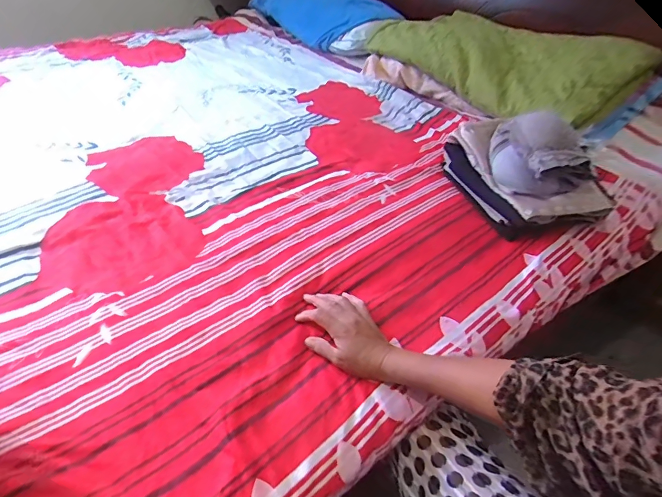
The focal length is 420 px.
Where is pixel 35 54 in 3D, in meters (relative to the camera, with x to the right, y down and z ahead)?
(-1.031, -0.678, 1.419)

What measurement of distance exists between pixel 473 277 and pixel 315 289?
0.929 ft

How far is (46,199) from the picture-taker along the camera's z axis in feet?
2.538

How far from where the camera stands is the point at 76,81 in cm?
127.3

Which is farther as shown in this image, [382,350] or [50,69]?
[50,69]

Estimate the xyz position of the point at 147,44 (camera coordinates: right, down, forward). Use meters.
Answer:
(-0.695, -0.773, 1.561)

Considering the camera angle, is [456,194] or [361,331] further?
[456,194]

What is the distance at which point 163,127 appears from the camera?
41.48 inches

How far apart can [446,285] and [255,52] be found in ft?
3.960

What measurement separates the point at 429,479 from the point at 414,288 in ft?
0.933

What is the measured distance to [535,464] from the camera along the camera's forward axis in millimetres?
459

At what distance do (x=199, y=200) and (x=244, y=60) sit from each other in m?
0.833

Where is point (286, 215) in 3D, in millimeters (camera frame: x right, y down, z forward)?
(-86, -63, 810)

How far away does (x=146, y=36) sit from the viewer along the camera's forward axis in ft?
5.200

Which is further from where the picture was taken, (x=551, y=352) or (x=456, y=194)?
(x=551, y=352)

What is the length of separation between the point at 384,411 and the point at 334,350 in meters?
0.104

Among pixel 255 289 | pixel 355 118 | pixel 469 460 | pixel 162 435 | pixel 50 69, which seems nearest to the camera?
pixel 162 435

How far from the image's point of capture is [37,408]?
0.485 metres

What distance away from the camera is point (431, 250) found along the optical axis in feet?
2.595

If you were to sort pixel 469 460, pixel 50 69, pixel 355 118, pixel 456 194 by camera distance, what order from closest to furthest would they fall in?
1. pixel 469 460
2. pixel 456 194
3. pixel 355 118
4. pixel 50 69

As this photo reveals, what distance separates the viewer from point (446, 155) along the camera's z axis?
99.5 centimetres

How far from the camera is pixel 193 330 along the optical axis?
0.592 m

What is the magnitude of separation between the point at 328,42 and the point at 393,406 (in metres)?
1.423
